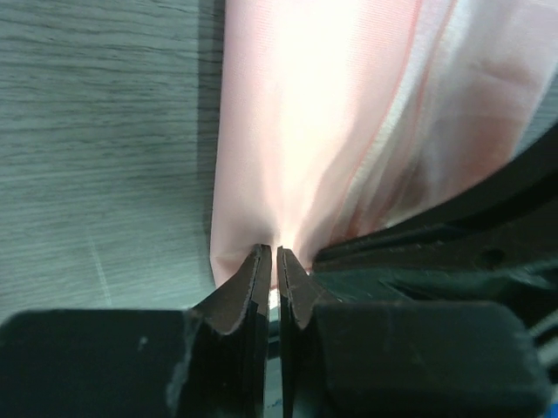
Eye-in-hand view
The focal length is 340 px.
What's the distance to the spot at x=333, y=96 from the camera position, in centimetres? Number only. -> 13.1
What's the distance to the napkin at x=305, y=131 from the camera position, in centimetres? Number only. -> 13.4
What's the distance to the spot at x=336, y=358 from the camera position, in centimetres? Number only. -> 3.2
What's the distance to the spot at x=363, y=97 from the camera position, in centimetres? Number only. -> 13.4
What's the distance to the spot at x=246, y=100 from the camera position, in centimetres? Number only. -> 11.5
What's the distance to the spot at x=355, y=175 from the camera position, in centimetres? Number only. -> 15.3
